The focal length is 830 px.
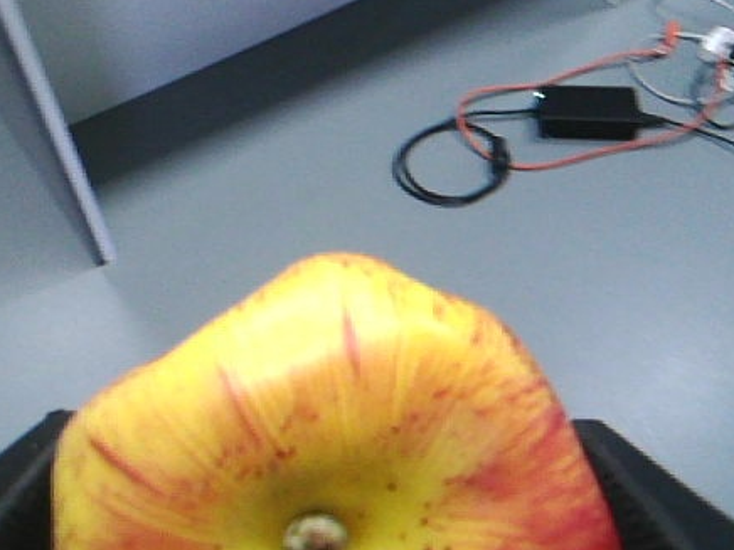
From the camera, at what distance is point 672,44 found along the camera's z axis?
5.420ft

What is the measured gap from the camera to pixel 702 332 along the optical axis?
1296 mm

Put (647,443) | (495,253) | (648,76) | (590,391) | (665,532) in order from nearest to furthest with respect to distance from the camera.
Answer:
(665,532) < (647,443) < (590,391) < (495,253) < (648,76)

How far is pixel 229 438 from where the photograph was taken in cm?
8.7

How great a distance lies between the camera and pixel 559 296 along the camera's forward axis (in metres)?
1.32

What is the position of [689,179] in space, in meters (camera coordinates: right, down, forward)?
(0.556, -0.166, 1.466)

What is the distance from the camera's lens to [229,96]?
1536 mm

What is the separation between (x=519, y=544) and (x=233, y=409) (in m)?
0.03

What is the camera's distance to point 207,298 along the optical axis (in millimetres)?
1291

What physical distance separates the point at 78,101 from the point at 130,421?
1.48 m

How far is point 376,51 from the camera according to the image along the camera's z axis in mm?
1616

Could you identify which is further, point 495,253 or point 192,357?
point 495,253

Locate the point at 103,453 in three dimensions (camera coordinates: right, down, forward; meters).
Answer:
(-0.028, 0.019, 0.088)

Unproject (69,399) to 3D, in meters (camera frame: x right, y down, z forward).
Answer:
(-0.429, 0.180, 1.188)

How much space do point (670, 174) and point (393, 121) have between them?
19.36 inches

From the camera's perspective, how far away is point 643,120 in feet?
4.89

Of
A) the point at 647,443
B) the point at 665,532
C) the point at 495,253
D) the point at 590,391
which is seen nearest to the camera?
the point at 665,532

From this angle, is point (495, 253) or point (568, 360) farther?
point (495, 253)

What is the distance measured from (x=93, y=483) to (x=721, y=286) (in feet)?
4.55

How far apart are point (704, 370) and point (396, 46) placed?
82.4 centimetres

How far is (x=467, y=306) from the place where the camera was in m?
0.10

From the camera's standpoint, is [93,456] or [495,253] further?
[495,253]

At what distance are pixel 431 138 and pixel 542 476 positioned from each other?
1432mm
